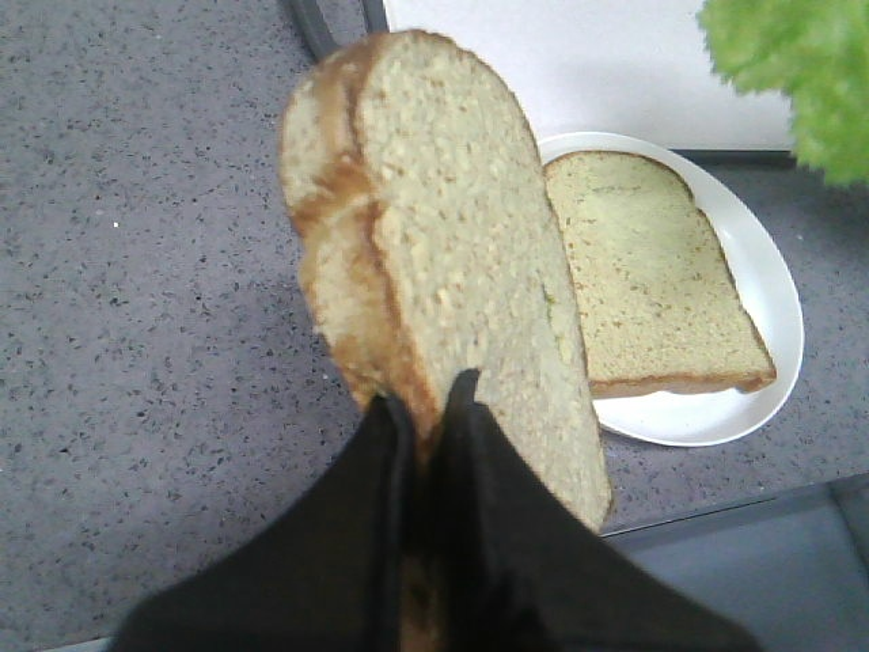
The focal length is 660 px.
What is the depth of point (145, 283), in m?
0.29
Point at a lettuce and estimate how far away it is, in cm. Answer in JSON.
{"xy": [804, 48], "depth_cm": 24.5}
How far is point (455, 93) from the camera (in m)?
0.15
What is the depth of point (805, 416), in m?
0.35
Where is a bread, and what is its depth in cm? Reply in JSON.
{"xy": [668, 325], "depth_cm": 31.7}
